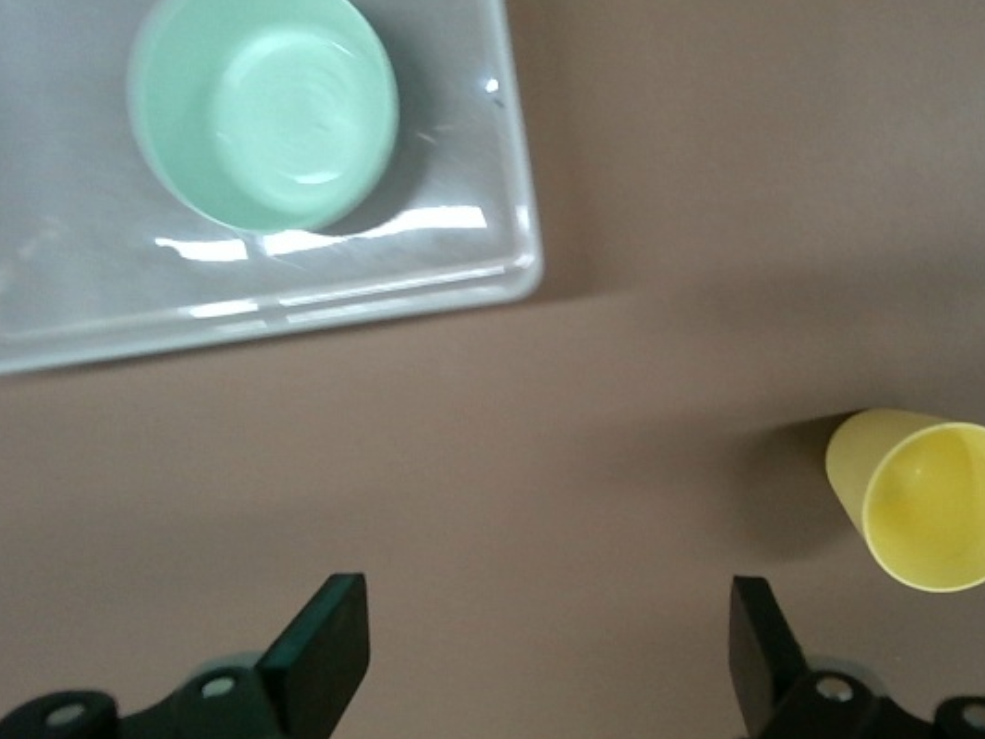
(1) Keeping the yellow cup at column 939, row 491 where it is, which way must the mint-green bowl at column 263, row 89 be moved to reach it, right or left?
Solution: Right
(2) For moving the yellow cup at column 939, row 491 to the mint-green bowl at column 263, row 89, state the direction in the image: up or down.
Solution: Up
